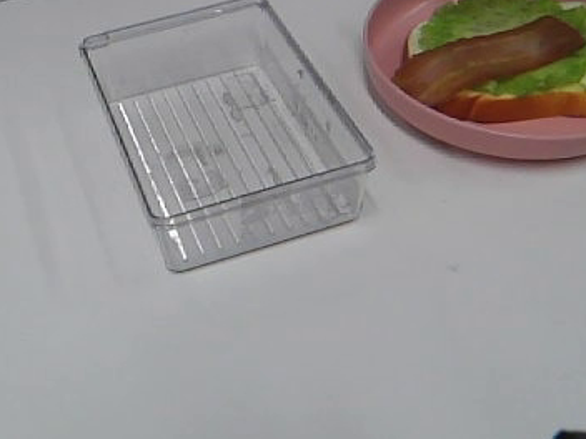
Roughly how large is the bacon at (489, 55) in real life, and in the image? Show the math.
Real size: about 12.2 cm
Edge pixels: (402, 89), (570, 25)
Apparent size = sqrt((570 - 402)^2 + (89 - 25)^2) = 180 px
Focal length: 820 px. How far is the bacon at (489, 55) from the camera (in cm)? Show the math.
Distance = focal length * real size / apparent size = 820 * 12.2 / 180 = 55.6 cm
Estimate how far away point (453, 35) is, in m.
0.564
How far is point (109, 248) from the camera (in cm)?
49.1
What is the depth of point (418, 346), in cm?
43.2
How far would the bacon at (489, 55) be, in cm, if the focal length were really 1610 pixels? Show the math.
Distance = focal length * real size / apparent size = 1610 * 12.2 / 180 = 109.1 cm
